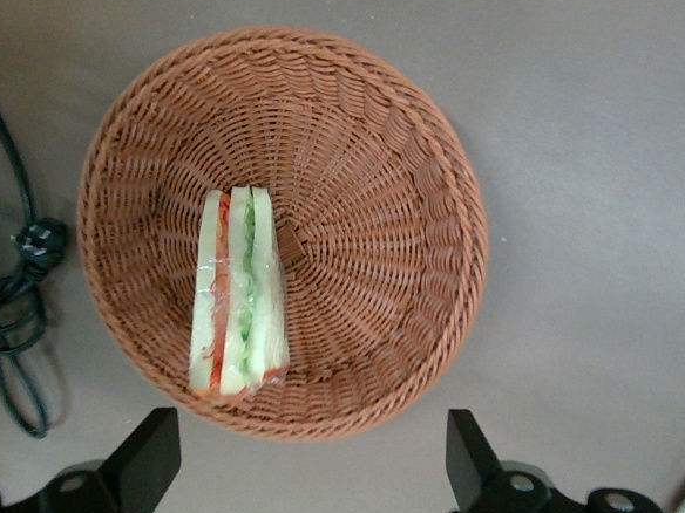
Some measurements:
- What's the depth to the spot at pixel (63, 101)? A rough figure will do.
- roughly 38 cm
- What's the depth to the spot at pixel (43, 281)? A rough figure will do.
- roughly 42 cm
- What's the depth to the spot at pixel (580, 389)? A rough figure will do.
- roughly 36 cm
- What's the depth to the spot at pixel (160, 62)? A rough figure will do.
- roughly 30 cm
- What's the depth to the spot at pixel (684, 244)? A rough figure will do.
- roughly 32 cm
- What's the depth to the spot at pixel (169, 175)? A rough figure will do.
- roughly 36 cm
